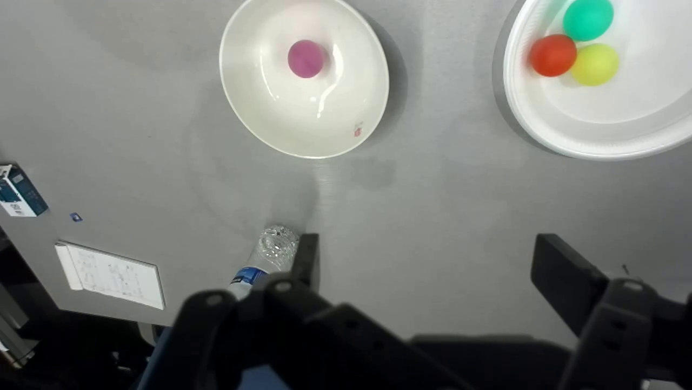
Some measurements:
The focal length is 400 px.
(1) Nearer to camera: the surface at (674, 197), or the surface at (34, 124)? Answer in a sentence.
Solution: For the surface at (674, 197) versus the surface at (34, 124), closer to the camera is the surface at (674, 197).
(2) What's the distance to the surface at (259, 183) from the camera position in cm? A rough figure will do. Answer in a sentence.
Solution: The image puts the surface at (259, 183) at a depth of 58 cm.
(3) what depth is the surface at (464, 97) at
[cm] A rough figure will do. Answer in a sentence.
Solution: The surface at (464, 97) has a depth from the camera of 45 cm.
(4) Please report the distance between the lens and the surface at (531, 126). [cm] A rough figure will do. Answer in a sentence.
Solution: Seen from the camera, the surface at (531, 126) lies at a depth of 42 cm.
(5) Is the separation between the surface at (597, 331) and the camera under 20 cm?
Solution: yes
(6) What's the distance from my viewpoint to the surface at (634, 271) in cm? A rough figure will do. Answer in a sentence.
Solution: The z-distance from the camera to the surface at (634, 271) is 54 cm.
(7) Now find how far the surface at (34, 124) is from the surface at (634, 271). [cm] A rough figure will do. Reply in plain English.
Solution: Straight-line distance, the surface at (634, 271) to the surface at (34, 124): 90 cm.
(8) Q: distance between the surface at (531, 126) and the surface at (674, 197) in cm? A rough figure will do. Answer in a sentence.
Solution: Taking depth into account, the surface at (531, 126) and the surface at (674, 197) are 21 cm apart.
